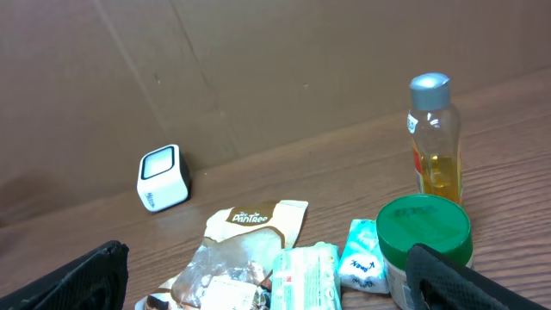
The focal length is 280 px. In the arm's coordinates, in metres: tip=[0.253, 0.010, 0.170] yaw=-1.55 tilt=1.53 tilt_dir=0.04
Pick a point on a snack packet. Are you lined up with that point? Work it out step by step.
Snack packet: at (251, 231)
Where the gripper would land if lowered straight down: below the picture
Error right in the picture ≈ -0.090 m
Error up in the picture ≈ 0.217 m
Picture right, in the arm's axes = (cos(yaw), sin(yaw)) = (cos(-1.55), sin(-1.55)) = (0.021, -1.000)
Picture up, in the arm's axes = (-sin(yaw), cos(yaw)) = (1.000, 0.021)
Move = error right × picture right + error up × picture up = -0.090 × (0.021, -1.000) + 0.217 × (1.000, 0.021) = (0.215, 0.095) m
Target = tip + move = (0.253, 0.010) + (0.215, 0.095) = (0.468, 0.105) m
Length of the move = √(0.215² + 0.095²) = 0.235 m
Lined up (within 0.02 m)? 0.235 ≥ 0.02, so no
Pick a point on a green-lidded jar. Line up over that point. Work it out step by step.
Green-lidded jar: at (422, 219)
Where the gripper would land if lowered straight down: below the picture
Error right in the picture ≈ 0.085 m
Error up in the picture ≈ 0.100 m
Picture right, in the arm's axes = (cos(yaw), sin(yaw)) = (cos(-1.55), sin(-1.55)) = (0.021, -1.000)
Picture up, in the arm's axes = (-sin(yaw), cos(yaw)) = (1.000, 0.021)
Move = error right × picture right + error up × picture up = 0.085 × (0.021, -1.000) + 0.100 × (1.000, 0.021) = (0.102, -0.083) m
Target = tip + move = (0.253, 0.010) + (0.102, -0.083) = (0.355, -0.073) m
Length of the move = √(0.102² + (-0.083)²) = 0.132 m
Lined up already (within 0.02 m)? 0.132 ≥ 0.02, so no
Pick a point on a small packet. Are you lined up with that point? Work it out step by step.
Small packet: at (362, 263)
Where the gripper would land if lowered straight down: below the picture
Error right in the picture ≈ 0.034 m
Error up in the picture ≈ 0.119 m
Picture right, in the arm's axes = (cos(yaw), sin(yaw)) = (cos(-1.55), sin(-1.55)) = (0.021, -1.000)
Picture up, in the arm's axes = (-sin(yaw), cos(yaw)) = (1.000, 0.021)
Move = error right × picture right + error up × picture up = 0.034 × (0.021, -1.000) + 0.119 × (1.000, 0.021) = (0.120, -0.032) m
Target = tip + move = (0.253, 0.010) + (0.120, -0.032) = (0.373, -0.022) m
Length of the move = √(0.120² + (-0.032)²) = 0.124 m
Lined up (within 0.02 m)? 0.124 ≥ 0.02, so no
